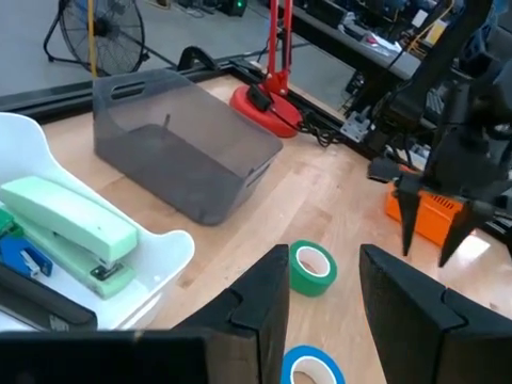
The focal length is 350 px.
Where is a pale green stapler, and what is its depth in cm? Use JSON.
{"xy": [85, 238], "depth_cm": 25.4}
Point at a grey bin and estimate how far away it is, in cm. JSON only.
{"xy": [192, 150], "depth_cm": 48.1}
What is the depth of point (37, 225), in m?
0.272
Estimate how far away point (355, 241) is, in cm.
49.7
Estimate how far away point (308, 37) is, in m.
1.028
